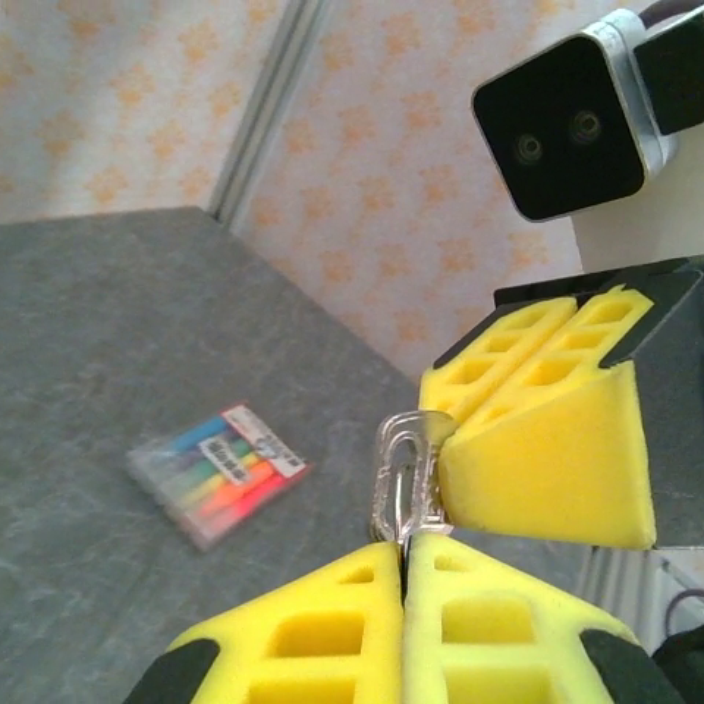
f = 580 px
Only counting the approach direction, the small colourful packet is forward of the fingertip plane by 31 cm.
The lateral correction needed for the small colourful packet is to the left.
